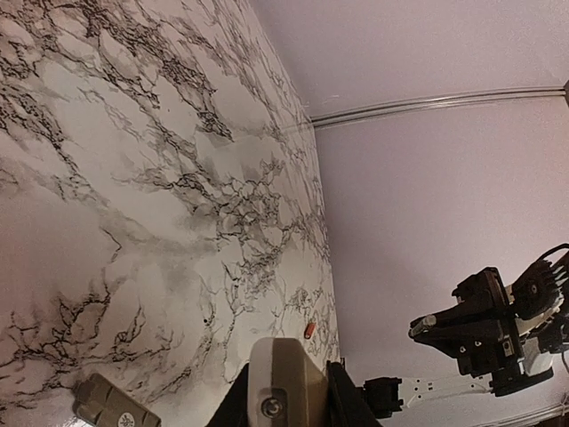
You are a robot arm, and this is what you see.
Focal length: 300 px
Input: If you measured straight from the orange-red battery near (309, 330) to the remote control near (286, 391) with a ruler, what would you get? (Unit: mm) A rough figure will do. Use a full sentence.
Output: Going straight from the orange-red battery near (309, 330) to the remote control near (286, 391) covers 420mm.
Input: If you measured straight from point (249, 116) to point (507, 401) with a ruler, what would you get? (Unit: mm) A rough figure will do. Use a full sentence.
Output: Going straight from point (249, 116) to point (507, 401) covers 989mm.
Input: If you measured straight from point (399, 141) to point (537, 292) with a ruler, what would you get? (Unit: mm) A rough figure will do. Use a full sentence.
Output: Going straight from point (399, 141) to point (537, 292) covers 761mm.
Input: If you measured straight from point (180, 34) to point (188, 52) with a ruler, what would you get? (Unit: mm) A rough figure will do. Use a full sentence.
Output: Going straight from point (180, 34) to point (188, 52) covers 19mm.
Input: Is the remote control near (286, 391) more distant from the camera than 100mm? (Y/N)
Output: N
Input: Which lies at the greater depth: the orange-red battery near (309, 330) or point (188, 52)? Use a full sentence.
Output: As for the orange-red battery near (309, 330) and point (188, 52), the farther away is the orange-red battery near (309, 330).
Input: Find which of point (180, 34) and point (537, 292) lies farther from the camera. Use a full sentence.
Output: Of point (180, 34) and point (537, 292), the one farther from the camera is point (180, 34).
